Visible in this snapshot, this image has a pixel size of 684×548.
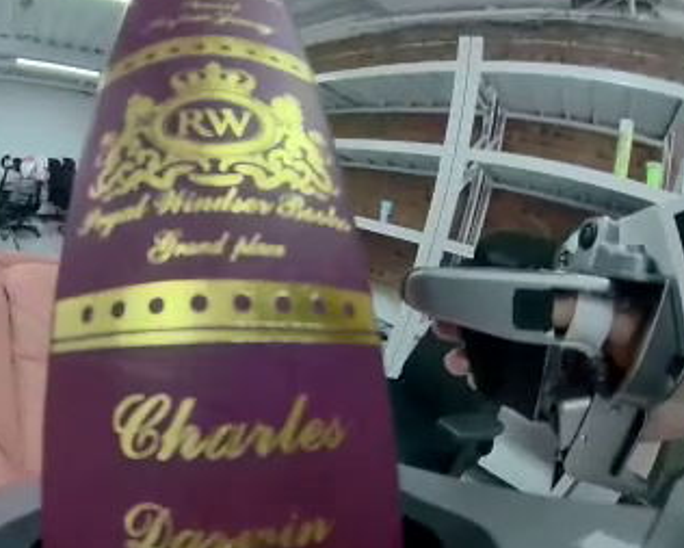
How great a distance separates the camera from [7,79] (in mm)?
3291

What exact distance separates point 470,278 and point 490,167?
1713mm

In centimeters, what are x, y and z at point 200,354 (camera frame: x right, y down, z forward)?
(-2.0, 1.1, 4.2)

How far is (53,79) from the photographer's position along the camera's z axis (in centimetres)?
378.9

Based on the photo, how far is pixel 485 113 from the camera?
1982 mm

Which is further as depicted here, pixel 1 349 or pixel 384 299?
pixel 384 299

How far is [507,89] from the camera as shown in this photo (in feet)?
5.32

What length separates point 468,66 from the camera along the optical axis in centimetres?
149.2

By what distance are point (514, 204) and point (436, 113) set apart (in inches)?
31.65

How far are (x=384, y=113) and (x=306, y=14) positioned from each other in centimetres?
149.1

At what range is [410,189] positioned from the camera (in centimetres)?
238.9

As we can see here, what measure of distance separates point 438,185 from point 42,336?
5.440 ft

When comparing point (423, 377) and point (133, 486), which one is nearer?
point (133, 486)

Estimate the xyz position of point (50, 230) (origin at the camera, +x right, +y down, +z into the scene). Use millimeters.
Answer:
(-4503, -800, 3813)

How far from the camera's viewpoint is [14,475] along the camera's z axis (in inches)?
11.82

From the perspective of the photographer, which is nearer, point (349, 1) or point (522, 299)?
point (522, 299)

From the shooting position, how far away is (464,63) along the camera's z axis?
4.925 ft

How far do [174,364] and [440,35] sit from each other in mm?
2864

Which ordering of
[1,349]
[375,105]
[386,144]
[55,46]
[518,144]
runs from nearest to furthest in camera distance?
[1,349]
[386,144]
[518,144]
[375,105]
[55,46]

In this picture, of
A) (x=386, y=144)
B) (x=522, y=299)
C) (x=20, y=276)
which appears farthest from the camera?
(x=386, y=144)

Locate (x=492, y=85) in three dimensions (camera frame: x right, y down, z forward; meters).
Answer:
(0.814, -0.946, 1.614)

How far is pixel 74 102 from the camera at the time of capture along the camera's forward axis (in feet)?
13.87

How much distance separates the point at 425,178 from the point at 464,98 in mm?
814
